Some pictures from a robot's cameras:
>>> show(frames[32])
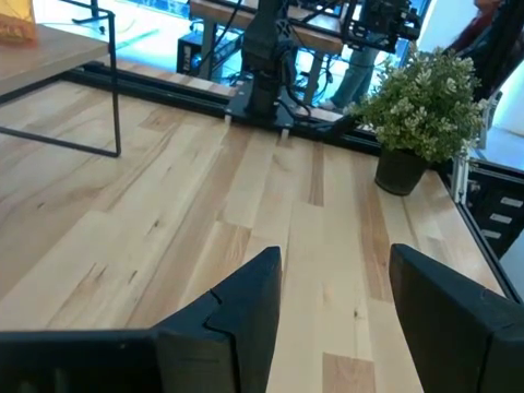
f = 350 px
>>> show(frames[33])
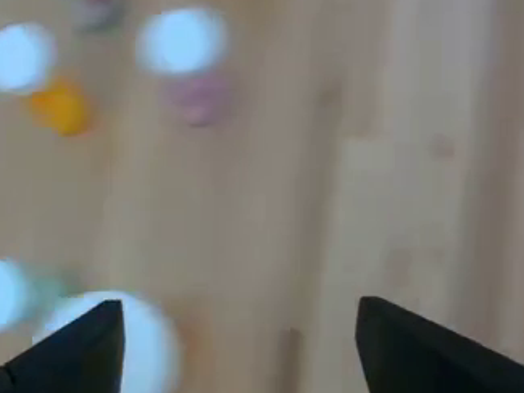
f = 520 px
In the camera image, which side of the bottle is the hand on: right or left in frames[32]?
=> right
